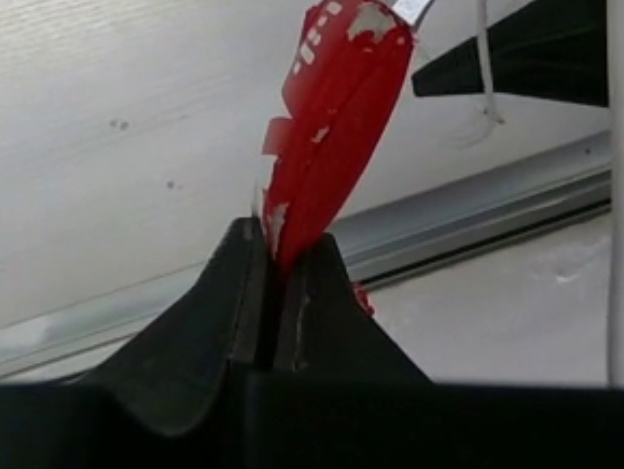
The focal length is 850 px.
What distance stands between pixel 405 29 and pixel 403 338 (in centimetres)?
35.7

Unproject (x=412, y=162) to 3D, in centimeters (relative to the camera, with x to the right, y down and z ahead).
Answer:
(5.3, -3.9, 44.6)

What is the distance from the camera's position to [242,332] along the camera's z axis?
0.097 metres

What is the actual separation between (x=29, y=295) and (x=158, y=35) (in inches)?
5.99

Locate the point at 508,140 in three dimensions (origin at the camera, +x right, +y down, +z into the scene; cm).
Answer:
(10.5, -5.0, 44.8)

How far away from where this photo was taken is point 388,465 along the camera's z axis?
0.033 meters

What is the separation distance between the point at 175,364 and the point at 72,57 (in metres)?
0.361

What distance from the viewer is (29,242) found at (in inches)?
17.33

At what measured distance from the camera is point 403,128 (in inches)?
17.37

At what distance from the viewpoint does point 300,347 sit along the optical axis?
0.092 metres

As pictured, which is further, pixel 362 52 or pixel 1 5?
pixel 1 5

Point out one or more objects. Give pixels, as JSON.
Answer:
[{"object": "cable", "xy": [618, 76]}]

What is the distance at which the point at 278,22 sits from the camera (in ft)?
1.380

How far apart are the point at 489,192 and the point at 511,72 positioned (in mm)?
184

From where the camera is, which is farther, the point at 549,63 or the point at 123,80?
the point at 123,80

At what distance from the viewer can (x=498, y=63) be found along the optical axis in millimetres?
271

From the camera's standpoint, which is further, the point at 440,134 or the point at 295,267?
the point at 440,134

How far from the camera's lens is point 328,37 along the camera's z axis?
0.123 metres
